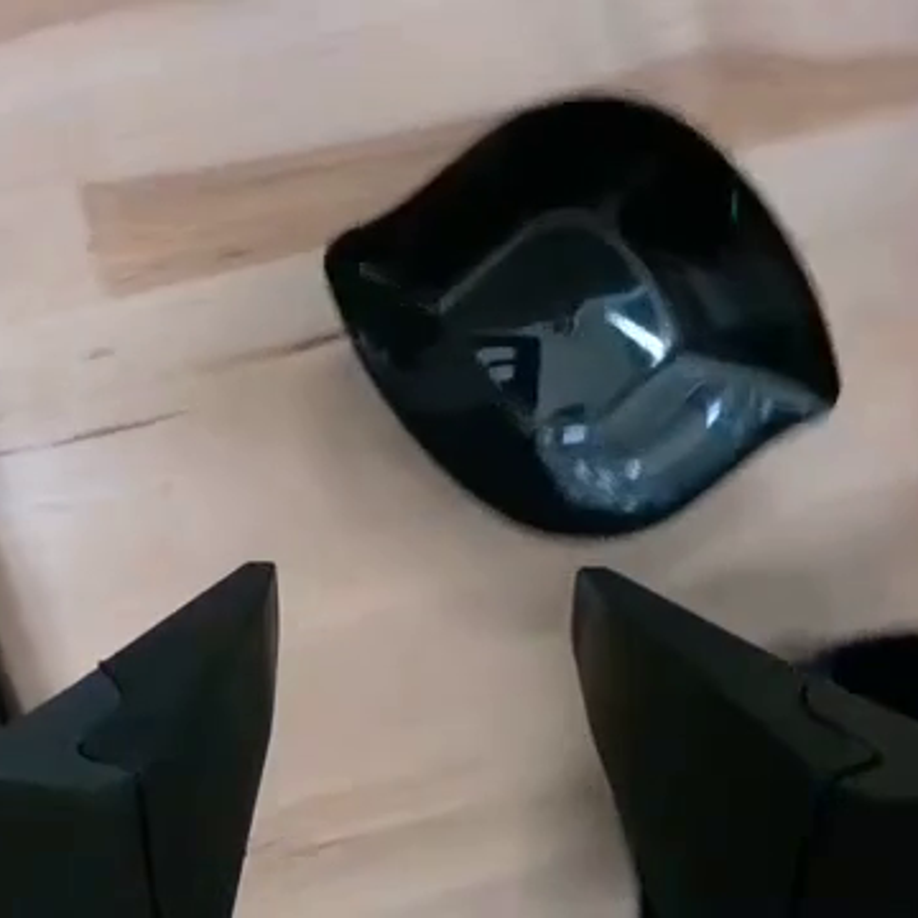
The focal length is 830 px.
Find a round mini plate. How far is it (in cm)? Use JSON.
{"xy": [582, 312], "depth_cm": 19.1}
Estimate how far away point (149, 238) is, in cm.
18.3
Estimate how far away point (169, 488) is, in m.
0.20
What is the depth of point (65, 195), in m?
0.18
